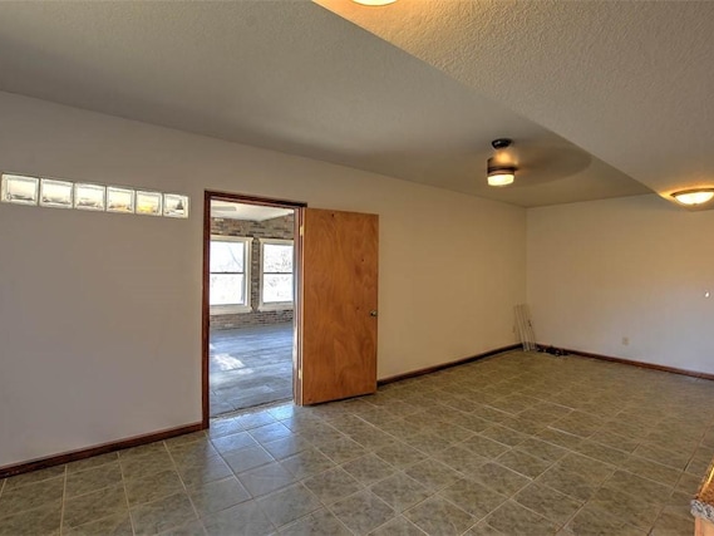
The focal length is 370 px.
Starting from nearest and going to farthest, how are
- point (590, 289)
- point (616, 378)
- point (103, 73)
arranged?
1. point (103, 73)
2. point (616, 378)
3. point (590, 289)

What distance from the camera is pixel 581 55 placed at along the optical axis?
1.42 metres

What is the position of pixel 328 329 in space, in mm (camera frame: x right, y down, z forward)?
(-312, 652, 3897)

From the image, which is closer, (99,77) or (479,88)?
(479,88)

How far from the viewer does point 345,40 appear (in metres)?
1.81

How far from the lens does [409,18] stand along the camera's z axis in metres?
1.20

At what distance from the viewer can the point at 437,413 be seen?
3.62m

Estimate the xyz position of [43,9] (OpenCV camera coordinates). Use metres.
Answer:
(-1.39, -1.15, 1.59)

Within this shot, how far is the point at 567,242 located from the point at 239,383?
559 cm

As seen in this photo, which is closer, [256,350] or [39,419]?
[39,419]

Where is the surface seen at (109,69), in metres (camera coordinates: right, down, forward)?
(-1.43, -1.15, 2.08)

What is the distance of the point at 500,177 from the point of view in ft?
11.9

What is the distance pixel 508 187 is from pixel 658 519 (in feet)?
12.8

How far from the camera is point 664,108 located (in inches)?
74.9

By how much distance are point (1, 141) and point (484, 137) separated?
3.51 m

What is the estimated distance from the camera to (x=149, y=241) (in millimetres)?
2926

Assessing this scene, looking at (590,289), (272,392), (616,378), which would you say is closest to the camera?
(272,392)

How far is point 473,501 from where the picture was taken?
228 cm

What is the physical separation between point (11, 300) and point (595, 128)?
12.6 feet

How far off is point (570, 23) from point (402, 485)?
255 centimetres

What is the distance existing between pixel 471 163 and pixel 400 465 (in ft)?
9.71

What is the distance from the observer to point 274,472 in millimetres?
2531

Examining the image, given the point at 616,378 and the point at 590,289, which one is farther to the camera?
the point at 590,289
